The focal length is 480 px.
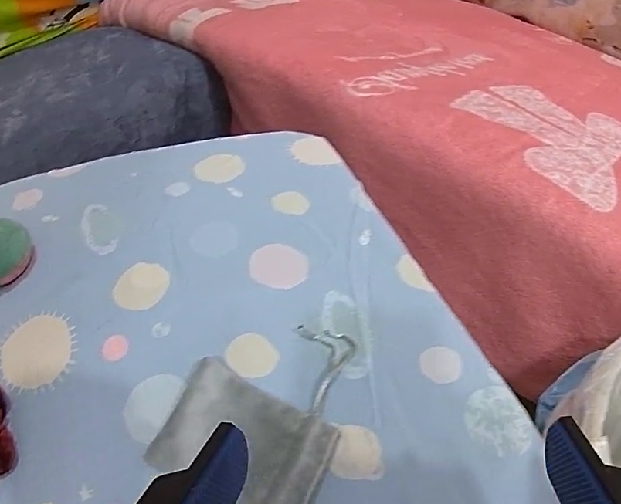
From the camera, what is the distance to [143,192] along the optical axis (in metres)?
0.421

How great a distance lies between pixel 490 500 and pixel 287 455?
0.119 meters

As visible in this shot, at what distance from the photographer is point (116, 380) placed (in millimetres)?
279

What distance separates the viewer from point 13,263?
0.323 metres

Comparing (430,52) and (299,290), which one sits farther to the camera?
(430,52)

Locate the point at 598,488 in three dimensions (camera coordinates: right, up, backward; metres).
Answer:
(0.056, -0.046, -0.072)

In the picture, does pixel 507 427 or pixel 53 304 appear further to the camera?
pixel 53 304

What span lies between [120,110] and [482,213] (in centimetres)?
51.9

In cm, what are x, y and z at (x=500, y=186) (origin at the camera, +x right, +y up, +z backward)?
(17.3, 6.3, -41.0)

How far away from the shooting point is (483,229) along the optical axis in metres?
0.436

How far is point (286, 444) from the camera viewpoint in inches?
9.65

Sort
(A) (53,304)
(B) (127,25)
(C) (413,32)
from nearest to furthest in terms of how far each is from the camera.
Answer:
(A) (53,304), (C) (413,32), (B) (127,25)

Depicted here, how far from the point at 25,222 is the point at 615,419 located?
57.1 centimetres

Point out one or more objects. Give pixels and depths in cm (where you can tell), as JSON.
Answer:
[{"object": "blue dotted tablecloth", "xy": [158, 228], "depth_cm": 38.5}, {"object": "blue-grey cushion", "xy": [5, 118], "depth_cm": 57.6}, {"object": "grey drawstring pouch", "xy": [259, 460]}]

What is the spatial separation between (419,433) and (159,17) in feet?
2.657

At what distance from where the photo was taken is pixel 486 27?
79.9 cm

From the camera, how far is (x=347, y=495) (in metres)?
0.234

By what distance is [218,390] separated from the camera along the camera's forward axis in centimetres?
27.2
